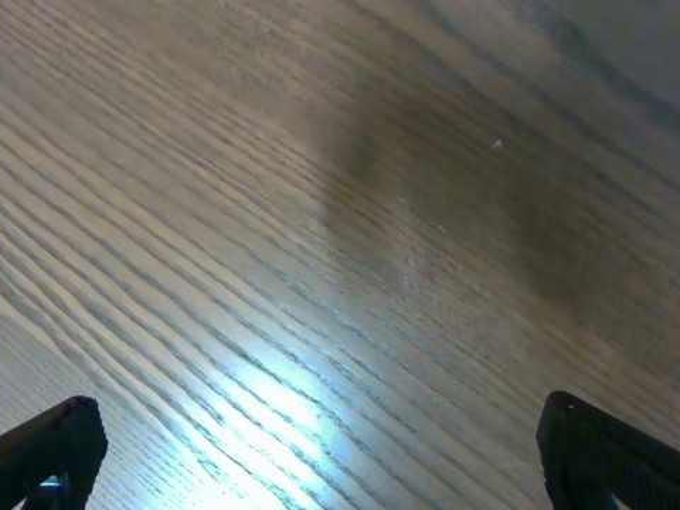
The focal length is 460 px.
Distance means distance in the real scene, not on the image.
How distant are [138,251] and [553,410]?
6.79 inches

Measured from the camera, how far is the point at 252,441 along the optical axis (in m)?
0.20

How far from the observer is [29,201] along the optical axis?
0.20 m

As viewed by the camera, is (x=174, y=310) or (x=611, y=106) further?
(x=174, y=310)

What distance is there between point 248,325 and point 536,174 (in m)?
0.13

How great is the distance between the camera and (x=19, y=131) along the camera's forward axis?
20.4cm

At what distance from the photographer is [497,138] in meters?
0.18

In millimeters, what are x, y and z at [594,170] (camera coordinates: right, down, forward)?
(96, -32, 179)

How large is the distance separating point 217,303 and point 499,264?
0.12 metres

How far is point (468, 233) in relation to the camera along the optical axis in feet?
0.60

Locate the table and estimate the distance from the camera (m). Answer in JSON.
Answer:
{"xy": [276, 213], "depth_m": 0.192}

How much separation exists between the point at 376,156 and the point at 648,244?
0.351 feet

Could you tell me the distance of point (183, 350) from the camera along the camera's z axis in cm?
19.8

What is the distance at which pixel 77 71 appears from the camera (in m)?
0.20

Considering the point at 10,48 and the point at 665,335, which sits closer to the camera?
the point at 665,335

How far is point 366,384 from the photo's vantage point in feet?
0.62

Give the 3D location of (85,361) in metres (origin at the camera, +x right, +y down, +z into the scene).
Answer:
(-0.117, 0.049, 0.204)
